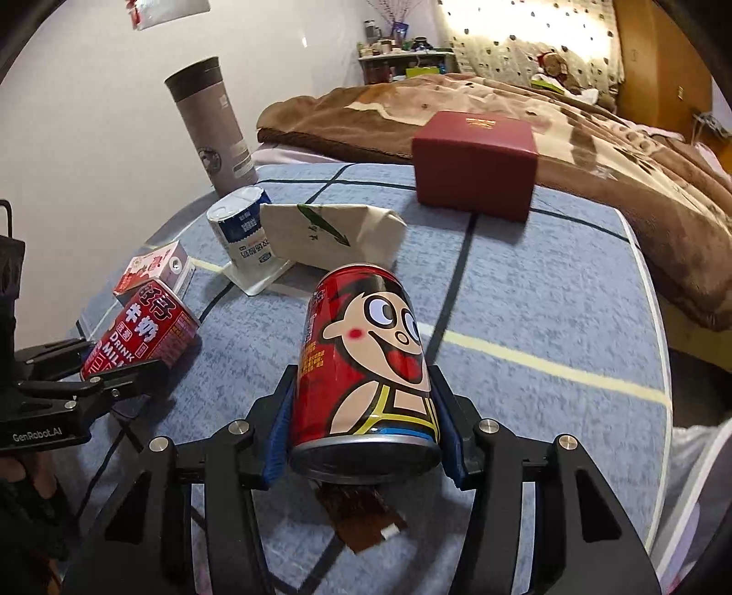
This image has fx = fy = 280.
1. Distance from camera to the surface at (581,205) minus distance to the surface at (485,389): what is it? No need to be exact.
About 8 cm.
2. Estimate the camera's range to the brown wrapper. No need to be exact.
About 9 cm.
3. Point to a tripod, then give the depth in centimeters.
I can't see the tripod here.
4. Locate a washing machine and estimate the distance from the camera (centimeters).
I can't answer that: there isn't a washing machine in the photo.
